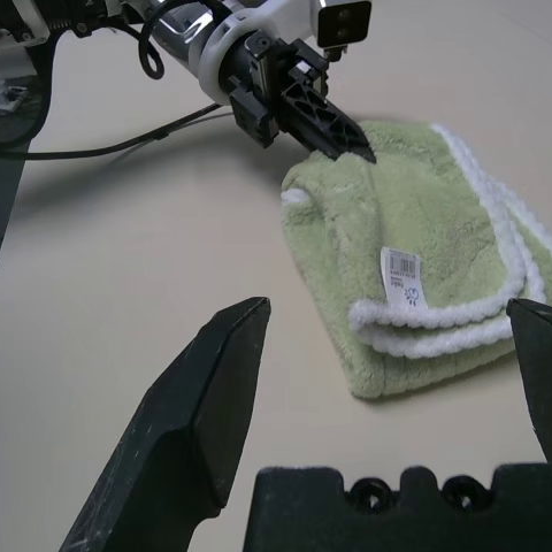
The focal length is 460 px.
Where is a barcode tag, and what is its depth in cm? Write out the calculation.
Location: (399, 267)
Edge pixels: (399, 251), (406, 305)
Span in pixels = √((406 - 399)² + (305 - 251)²) = 54 px
Physical span ≈ 2.8 cm
Distance from the camera = focal length · physical span / span in pixels = 460 · 2.8 / 54 = 23.9 cm
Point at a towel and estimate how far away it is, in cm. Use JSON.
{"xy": [415, 247], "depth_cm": 24.6}
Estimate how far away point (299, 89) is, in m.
0.284
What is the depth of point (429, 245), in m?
0.248
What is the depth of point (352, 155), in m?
0.273
